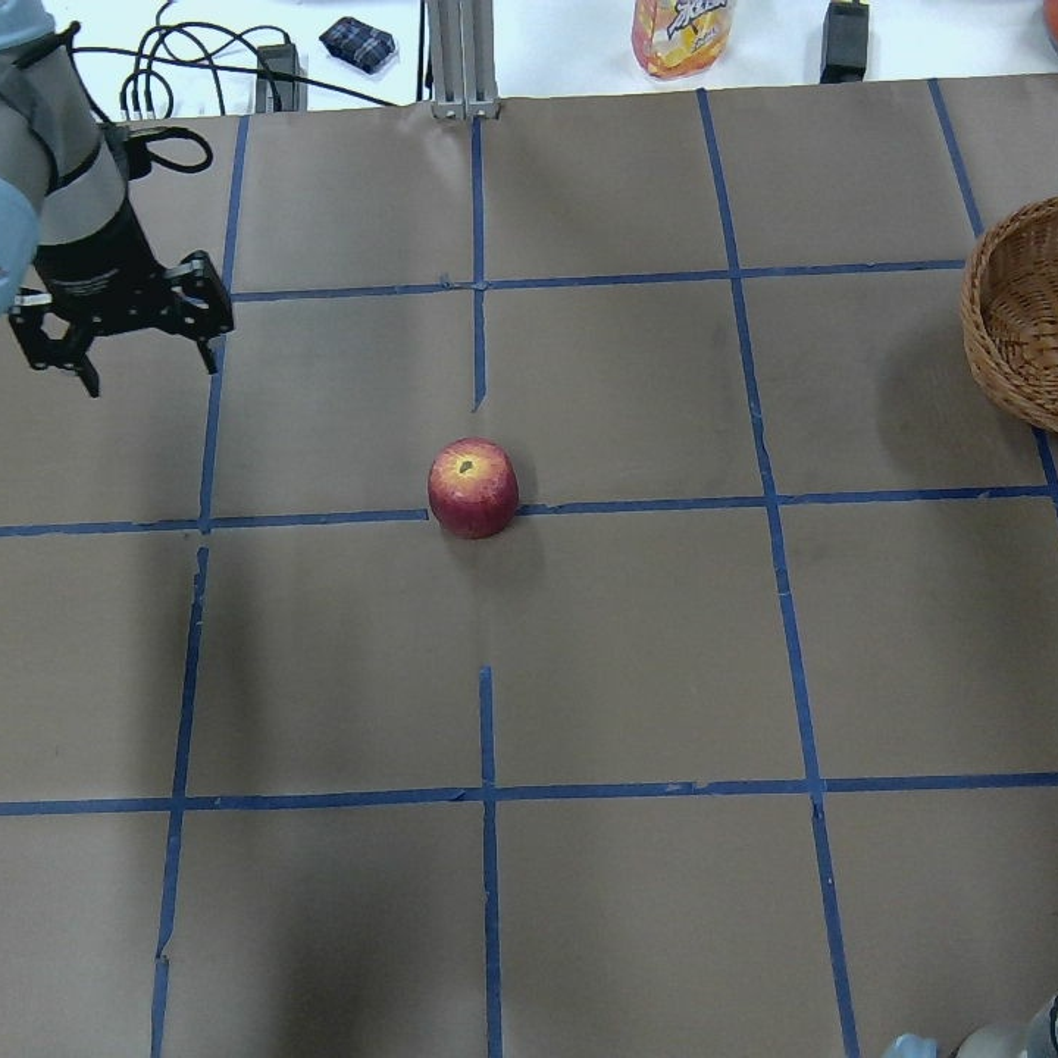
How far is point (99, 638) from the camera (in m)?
0.860
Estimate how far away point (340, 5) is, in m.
1.271
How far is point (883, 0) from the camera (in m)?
1.214
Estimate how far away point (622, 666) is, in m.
0.823
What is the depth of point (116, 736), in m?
0.825
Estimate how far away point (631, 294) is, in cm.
96.5
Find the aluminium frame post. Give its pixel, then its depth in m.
(460, 31), 0.969 m
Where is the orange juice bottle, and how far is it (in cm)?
(669, 38), 115.5 cm
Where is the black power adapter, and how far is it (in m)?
(845, 40), 1.157 m
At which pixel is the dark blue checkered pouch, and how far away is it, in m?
(362, 46), 1.209 m
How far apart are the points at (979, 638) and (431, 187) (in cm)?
65.6
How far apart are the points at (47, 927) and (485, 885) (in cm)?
32.8
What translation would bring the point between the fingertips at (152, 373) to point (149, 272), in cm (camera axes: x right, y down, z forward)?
3.0, -5.2, -10.7
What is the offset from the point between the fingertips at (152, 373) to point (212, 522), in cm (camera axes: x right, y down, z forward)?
2.2, 11.5, 10.3
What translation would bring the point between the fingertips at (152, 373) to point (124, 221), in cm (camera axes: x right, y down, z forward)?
2.5, -7.5, -14.4
